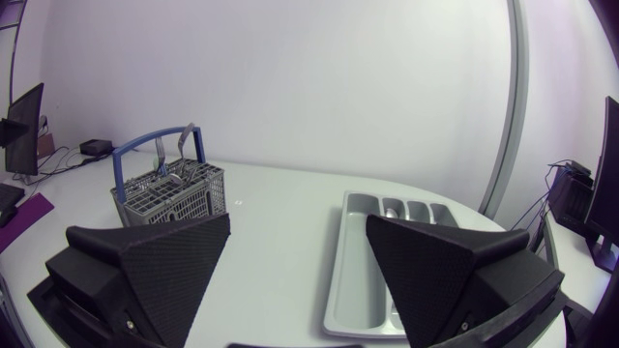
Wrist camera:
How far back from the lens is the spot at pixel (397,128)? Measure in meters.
Around 0.710 meters
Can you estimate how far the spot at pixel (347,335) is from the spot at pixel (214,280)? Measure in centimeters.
Around 22.6 centimeters
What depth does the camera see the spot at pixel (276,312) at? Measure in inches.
Around 10.4 inches
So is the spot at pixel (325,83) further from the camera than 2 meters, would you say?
No
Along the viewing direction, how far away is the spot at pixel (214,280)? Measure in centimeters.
Around 30.7 centimeters
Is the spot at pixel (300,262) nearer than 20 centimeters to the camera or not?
No
